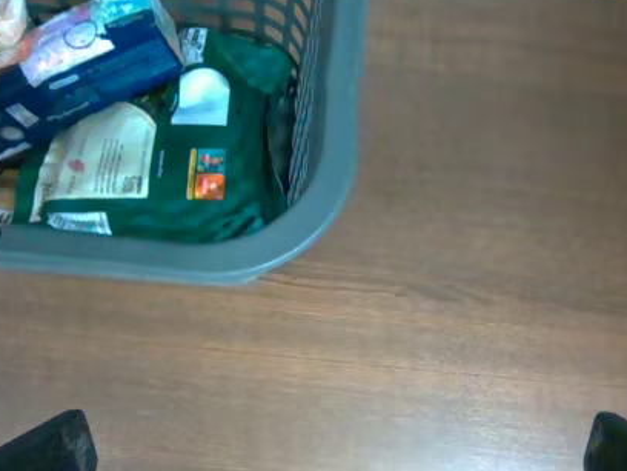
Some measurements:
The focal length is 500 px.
Q1. How long is a straight line from the fingertips to the teal packet seen at (155, 171)? Round it.
A1. 0.35 m

